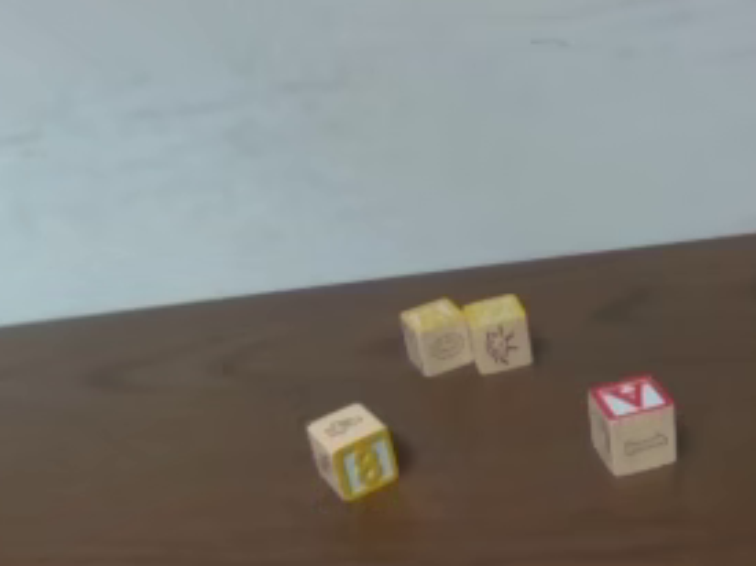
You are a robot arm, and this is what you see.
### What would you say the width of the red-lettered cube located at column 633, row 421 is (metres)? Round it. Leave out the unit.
0.03

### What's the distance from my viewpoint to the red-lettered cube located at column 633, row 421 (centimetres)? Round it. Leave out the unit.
37

